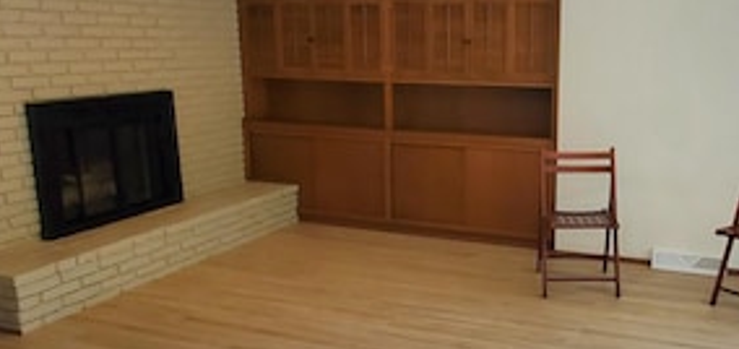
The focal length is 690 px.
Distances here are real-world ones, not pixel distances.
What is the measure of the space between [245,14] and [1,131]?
2023mm

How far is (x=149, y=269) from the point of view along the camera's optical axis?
4.15m

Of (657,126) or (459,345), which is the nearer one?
(459,345)

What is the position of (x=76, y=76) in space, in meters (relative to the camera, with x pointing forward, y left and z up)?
(4.18, 1.56, 0.54)

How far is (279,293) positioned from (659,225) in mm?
2259

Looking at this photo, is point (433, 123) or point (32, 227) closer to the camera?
point (32, 227)

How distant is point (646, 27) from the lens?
3843mm

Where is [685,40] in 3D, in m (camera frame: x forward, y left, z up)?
(3.73, -1.83, 0.77)

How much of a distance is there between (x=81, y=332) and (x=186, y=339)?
0.52 metres

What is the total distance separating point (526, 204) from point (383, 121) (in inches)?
49.7

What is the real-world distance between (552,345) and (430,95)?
2407 mm

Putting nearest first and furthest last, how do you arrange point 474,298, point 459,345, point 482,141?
point 459,345, point 474,298, point 482,141

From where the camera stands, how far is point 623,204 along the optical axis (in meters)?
4.08

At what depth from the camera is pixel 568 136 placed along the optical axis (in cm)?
423

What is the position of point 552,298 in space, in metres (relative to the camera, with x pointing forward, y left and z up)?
(3.62, -1.00, -0.67)

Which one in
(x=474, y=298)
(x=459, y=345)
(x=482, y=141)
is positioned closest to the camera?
(x=459, y=345)

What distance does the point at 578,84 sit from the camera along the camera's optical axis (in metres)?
4.13

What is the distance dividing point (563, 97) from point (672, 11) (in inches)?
32.6

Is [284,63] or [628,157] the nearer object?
[628,157]

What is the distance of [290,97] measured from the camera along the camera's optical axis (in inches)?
220

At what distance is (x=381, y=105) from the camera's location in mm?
5201

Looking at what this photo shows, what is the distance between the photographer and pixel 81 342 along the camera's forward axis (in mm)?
3390

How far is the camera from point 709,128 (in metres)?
3.75
